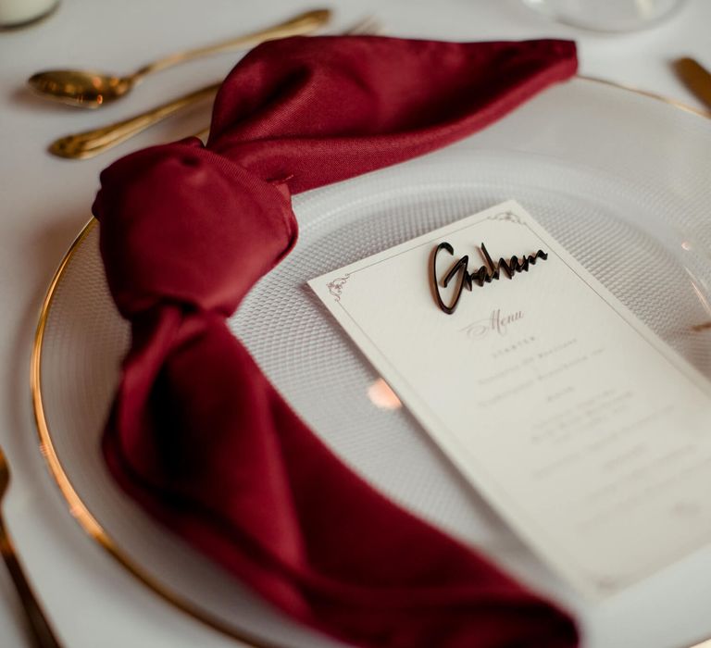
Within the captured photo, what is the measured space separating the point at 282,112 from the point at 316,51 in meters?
0.07

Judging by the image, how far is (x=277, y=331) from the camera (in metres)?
0.49

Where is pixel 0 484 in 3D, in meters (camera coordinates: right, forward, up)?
(-0.19, 0.42, -0.09)

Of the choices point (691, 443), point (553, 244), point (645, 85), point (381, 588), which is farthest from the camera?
point (645, 85)

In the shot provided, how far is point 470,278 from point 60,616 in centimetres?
30

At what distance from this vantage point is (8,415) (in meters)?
0.46

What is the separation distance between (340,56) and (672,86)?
0.29 m

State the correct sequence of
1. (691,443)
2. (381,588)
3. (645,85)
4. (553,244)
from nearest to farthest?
(381,588)
(691,443)
(553,244)
(645,85)

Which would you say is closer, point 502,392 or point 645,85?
point 502,392

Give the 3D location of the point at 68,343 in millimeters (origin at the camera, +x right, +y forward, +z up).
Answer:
(-170, 471, -12)

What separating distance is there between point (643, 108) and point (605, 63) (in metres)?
0.10

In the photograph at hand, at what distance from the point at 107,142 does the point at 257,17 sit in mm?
213

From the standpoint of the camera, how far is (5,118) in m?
0.65

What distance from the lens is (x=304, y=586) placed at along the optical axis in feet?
1.18

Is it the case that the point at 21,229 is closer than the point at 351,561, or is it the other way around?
the point at 351,561

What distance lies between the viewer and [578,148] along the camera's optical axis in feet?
1.96

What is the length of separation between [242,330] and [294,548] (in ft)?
0.53

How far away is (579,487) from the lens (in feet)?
1.33

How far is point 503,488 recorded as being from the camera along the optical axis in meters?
0.41

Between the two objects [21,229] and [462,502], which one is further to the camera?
[21,229]

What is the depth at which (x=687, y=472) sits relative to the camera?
41cm

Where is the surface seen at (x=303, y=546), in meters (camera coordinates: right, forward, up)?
(-0.02, 0.37, -0.10)

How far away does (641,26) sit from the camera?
708 millimetres
